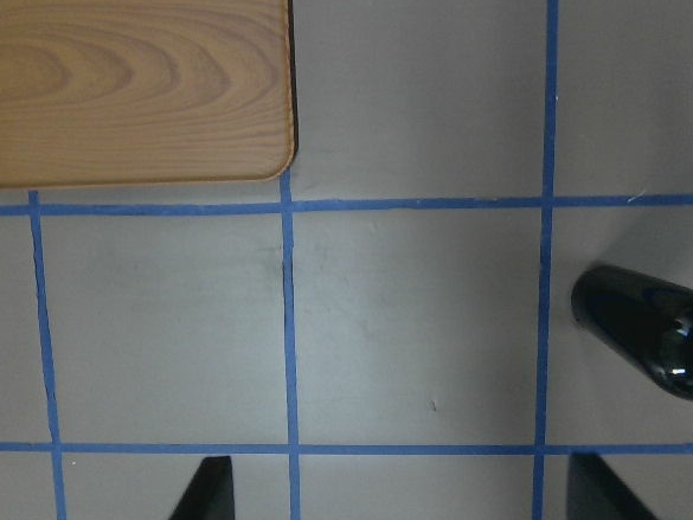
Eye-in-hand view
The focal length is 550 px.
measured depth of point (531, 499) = 53 cm
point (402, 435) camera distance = 53 cm
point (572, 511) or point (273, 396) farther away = point (273, 396)
